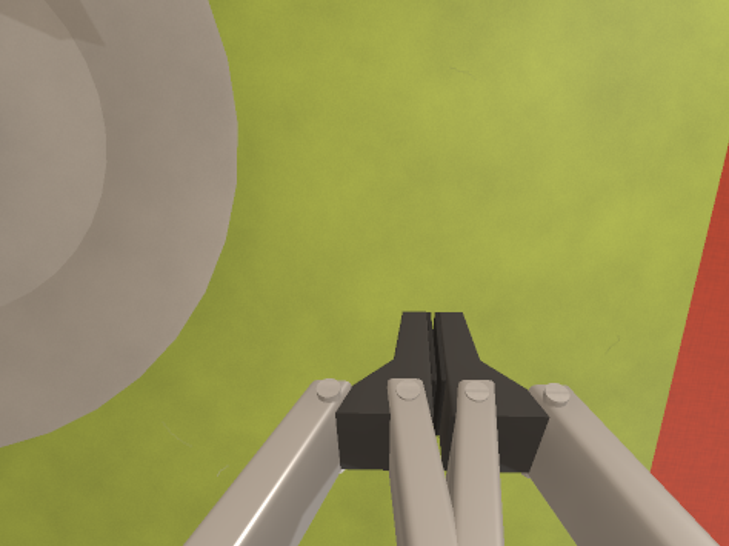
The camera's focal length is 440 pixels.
[request] What's the depth to point (374, 71) in cm? Answer in JSON.
[reply] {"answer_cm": 18.6}
[request] What's the depth to point (595, 266) in cm? Answer in JSON.
[reply] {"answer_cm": 20.0}
[request] What's the depth to point (631, 396) in cm? Answer in JSON.
[reply] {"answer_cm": 21.0}
[request] What's the depth to point (222, 446) in cm? Answer in JSON.
[reply] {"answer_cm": 21.3}
[request] What's the depth to point (599, 228) in cm? Answer in JSON.
[reply] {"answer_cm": 19.7}
[request] What's the depth to point (79, 237) in cm? Answer in JSON.
[reply] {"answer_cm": 19.3}
[request] I'd like to know the distance between point (595, 266) and point (374, 71). (Unit: cm) Answer in JSON.
[reply] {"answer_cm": 13.2}
[request] Along the viewing direction, how far away is point (497, 140) in cm? Answer in JSON.
[reply] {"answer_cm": 19.1}
